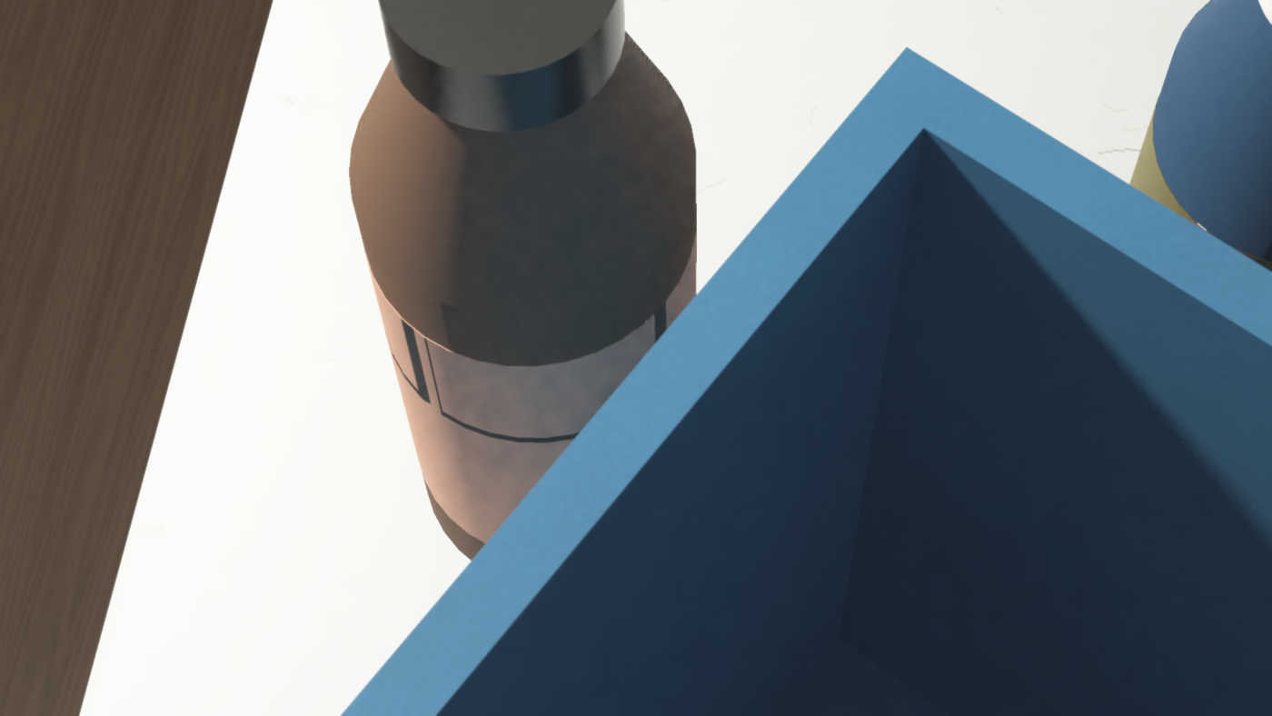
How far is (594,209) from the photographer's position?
0.31 metres

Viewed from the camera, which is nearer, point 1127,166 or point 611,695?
point 611,695

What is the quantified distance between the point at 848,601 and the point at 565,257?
0.337 ft

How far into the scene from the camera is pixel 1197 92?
34.3 cm

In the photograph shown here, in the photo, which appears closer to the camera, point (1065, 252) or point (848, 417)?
point (1065, 252)

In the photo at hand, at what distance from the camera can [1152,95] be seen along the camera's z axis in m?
0.46

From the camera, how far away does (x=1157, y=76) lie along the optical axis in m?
0.46

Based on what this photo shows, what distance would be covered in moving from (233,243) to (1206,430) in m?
0.23

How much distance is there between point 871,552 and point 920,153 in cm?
11.7

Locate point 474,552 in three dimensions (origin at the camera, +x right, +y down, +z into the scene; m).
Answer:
(-0.028, 0.033, 0.415)

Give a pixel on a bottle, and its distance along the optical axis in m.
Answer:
[518, 233], 0.313 m

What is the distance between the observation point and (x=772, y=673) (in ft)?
1.24

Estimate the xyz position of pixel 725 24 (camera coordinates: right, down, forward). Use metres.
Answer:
(0.017, -0.065, 0.468)

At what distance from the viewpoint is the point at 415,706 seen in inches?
9.18

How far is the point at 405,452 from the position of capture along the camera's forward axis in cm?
43.0

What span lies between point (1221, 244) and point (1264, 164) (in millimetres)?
89

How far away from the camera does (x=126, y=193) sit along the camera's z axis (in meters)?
1.48

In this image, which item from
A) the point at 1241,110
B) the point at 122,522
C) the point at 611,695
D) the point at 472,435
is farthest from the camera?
the point at 122,522
